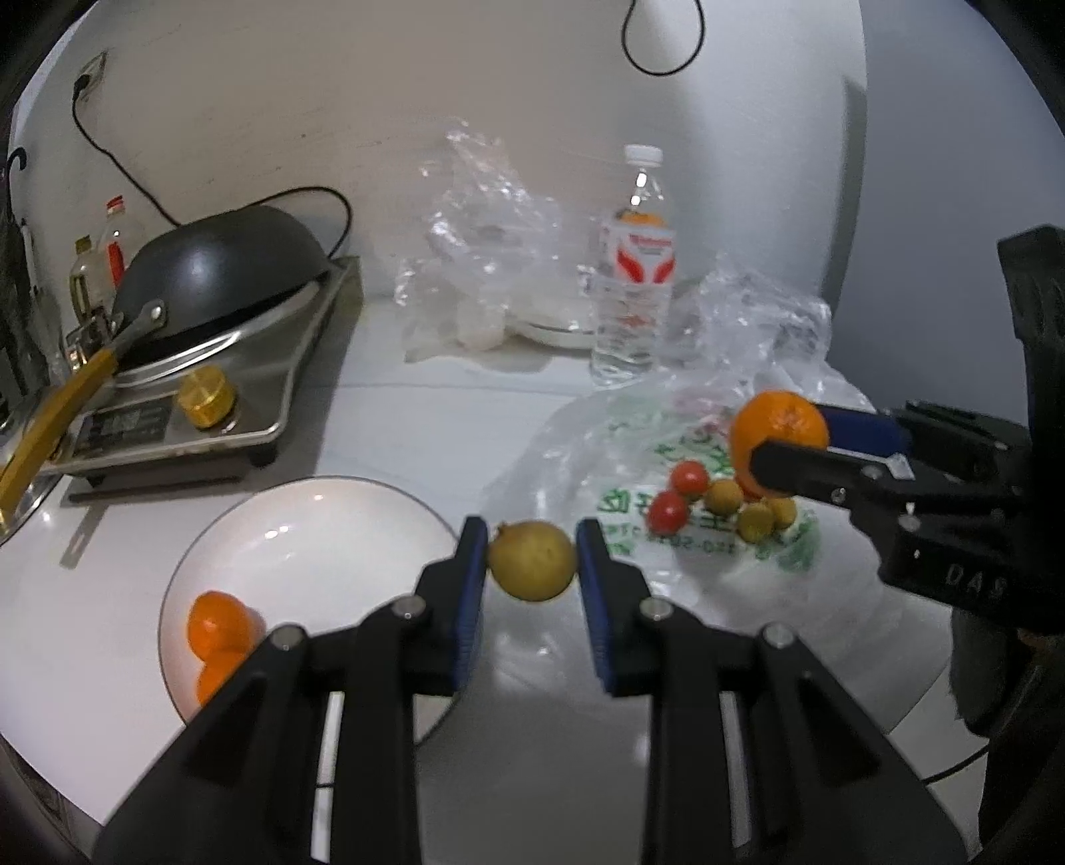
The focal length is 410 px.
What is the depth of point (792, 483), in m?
0.12
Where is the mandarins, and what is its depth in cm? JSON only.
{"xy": [217, 626], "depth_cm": 12.9}
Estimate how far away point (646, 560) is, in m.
0.23
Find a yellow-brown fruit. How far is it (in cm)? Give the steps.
Position in the image: (533, 561)
Edge pixels: (531, 520), (531, 603)
Size in pixels = 603 - 520 = 83 px
Physical size ≈ 2.4 cm
Distance from the camera = focal length × physical size / size in pixels = 410 × 2.4 / 83 = 11.9 cm
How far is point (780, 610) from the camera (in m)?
0.19
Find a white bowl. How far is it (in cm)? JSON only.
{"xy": [333, 506], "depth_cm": 22.2}
